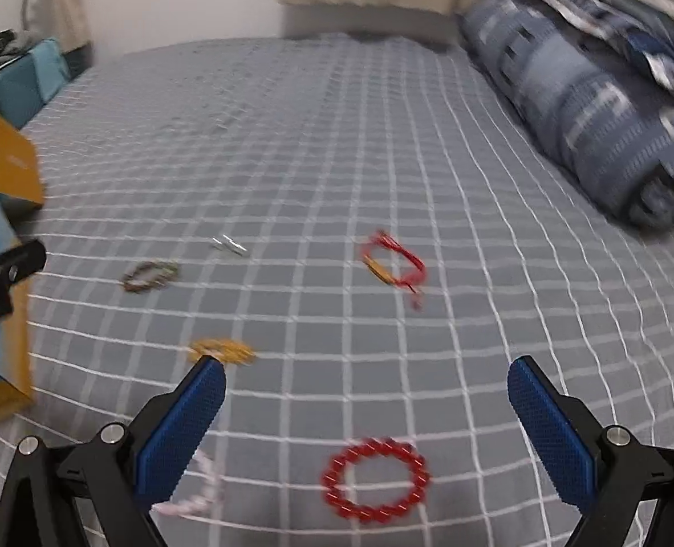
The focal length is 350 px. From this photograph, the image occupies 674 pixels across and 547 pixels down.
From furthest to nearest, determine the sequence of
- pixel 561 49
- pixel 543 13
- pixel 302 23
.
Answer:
pixel 302 23, pixel 543 13, pixel 561 49

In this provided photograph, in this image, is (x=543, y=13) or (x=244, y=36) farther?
(x=244, y=36)

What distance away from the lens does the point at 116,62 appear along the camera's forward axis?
93.0cm

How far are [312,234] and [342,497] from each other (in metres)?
0.280

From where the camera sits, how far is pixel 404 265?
367mm

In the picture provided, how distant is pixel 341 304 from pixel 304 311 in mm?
36

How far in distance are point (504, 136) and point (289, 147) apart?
1.449ft

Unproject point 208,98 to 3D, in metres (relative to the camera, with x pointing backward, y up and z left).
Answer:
(-0.743, 0.421, 0.324)

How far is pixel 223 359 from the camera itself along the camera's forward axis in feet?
0.948

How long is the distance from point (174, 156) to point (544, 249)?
1.964 feet

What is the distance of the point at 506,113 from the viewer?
2.372 ft

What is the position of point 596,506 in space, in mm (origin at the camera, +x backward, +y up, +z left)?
(-41, -45, -47)

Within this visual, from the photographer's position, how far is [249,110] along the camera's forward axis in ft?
2.231

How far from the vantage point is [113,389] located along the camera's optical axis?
0.862ft

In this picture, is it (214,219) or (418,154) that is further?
(418,154)

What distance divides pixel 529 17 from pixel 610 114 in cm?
42.4

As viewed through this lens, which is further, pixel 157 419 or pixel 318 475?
pixel 318 475

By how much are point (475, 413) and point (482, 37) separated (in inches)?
37.47

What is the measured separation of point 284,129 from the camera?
2.029 ft

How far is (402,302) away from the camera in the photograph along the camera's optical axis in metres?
0.334

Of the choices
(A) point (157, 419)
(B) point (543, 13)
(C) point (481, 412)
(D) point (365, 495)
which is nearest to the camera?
(A) point (157, 419)

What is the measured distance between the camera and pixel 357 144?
578mm

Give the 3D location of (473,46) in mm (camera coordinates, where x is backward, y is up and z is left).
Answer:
(-837, 686, -396)
